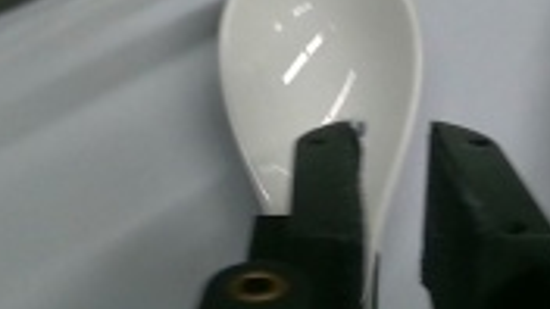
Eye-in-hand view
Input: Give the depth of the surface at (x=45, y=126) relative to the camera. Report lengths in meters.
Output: 0.147 meters
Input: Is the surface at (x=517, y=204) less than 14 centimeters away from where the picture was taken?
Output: Yes
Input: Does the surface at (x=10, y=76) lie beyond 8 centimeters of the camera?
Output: Yes
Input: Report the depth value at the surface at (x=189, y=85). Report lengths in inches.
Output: 6.0 inches
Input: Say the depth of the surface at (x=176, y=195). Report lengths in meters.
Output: 0.141 meters
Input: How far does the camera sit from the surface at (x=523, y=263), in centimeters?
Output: 7.1 centimeters
